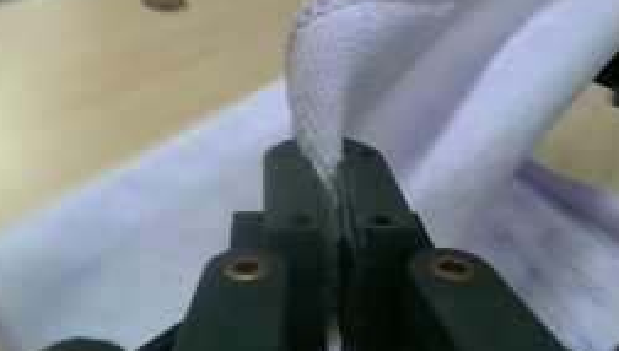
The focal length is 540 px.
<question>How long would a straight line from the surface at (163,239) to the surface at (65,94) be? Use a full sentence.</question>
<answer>As the crow flies, the surface at (163,239) to the surface at (65,94) is 16.6 cm.</answer>
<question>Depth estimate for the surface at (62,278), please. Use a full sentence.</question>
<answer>Measured from the camera, the surface at (62,278) is 27.7 cm away.</answer>
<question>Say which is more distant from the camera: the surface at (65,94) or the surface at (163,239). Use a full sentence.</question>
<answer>Of the surface at (65,94) and the surface at (163,239), the one sitting further away is the surface at (65,94).</answer>
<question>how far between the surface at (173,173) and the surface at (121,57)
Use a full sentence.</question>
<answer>The distance separating the surface at (173,173) and the surface at (121,57) is roughly 16.1 cm.</answer>
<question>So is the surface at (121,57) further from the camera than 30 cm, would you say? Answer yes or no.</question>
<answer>Yes.</answer>
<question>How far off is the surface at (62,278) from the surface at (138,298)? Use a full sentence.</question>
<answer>Taking depth into account, the surface at (138,298) and the surface at (62,278) are 4.2 cm apart.</answer>
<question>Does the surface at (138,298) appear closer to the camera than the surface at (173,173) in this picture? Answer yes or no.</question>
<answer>Yes.</answer>
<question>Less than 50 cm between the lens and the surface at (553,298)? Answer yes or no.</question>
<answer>Yes.</answer>
